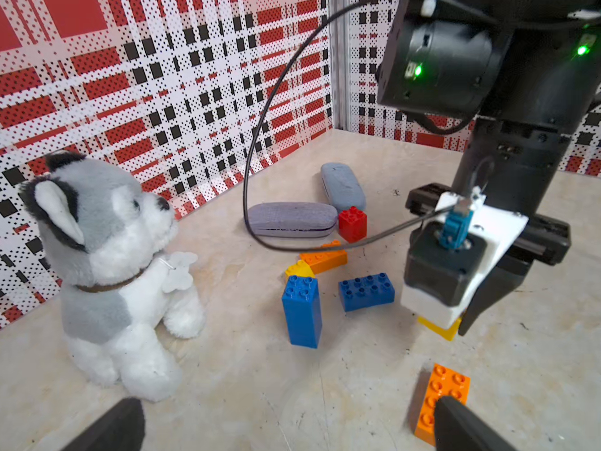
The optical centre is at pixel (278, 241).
[request] Express the stuffed dog's location in a fingertip-centered frame whose axes match the camera (x right, y down, z forward). Units: mm.
[reply] (-150, -62, 161)
